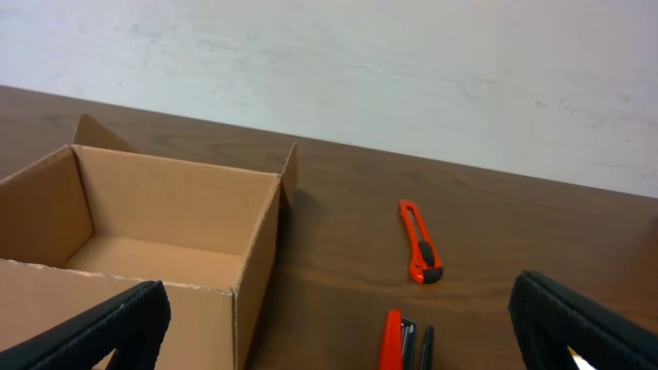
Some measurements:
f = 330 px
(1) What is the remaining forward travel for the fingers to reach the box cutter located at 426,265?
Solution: Roughly 21.5 cm ahead of the tips.
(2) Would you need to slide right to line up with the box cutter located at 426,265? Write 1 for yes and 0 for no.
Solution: 1
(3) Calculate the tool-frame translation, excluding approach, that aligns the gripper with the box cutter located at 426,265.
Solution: It's 10.5 cm right and 15.5 cm down.
